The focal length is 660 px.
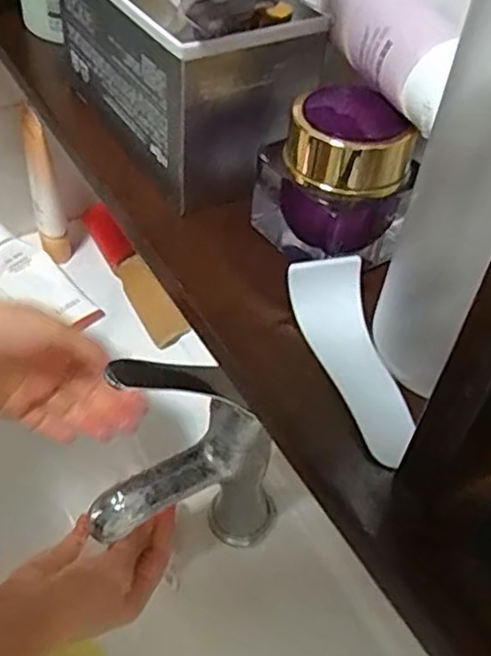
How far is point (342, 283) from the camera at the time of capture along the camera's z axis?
27.9cm

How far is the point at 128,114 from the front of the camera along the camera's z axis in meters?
0.337

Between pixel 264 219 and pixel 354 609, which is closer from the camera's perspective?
pixel 264 219

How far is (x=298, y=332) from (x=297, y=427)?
44 mm

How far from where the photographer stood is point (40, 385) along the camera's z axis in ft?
1.423

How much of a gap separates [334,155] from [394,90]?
1.30 inches

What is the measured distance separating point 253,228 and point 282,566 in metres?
0.284

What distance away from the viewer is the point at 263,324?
28.1cm

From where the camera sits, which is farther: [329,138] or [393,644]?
[393,644]

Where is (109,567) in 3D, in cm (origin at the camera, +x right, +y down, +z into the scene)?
(-8.6, 15.1, 41.7)

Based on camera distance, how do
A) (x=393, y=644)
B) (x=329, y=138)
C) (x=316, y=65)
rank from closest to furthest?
1. (x=329, y=138)
2. (x=316, y=65)
3. (x=393, y=644)

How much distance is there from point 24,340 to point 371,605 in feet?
0.965

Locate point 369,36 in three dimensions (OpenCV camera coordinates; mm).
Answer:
(49, -115, 262)

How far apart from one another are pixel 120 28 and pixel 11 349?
190 millimetres

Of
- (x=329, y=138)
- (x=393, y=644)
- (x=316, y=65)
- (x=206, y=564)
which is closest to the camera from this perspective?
(x=329, y=138)

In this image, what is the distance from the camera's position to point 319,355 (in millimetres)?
267

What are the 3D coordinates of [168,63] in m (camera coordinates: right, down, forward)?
(-0.032, -0.111, 0.275)

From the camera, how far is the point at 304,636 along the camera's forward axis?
18.35 inches

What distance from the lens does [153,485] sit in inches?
16.05

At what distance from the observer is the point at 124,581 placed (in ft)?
1.375

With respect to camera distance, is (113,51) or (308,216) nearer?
(308,216)

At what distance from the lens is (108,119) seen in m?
0.362

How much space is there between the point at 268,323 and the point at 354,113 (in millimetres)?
93
